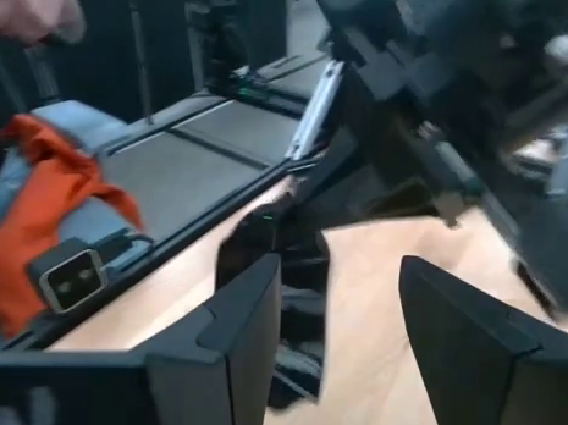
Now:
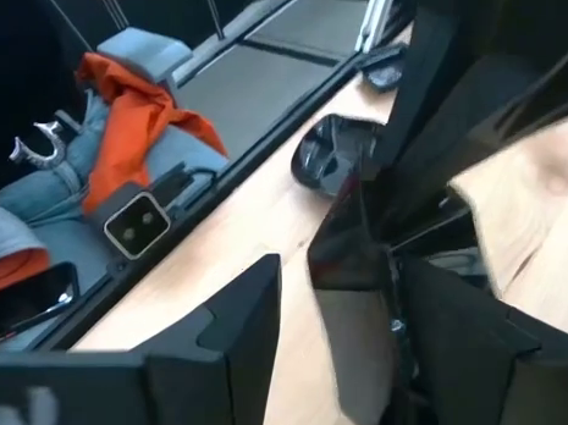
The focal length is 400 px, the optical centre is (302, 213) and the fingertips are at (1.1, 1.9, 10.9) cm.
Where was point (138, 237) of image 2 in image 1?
[72, 292]
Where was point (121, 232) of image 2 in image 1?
[57, 284]
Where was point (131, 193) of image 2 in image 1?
[77, 248]
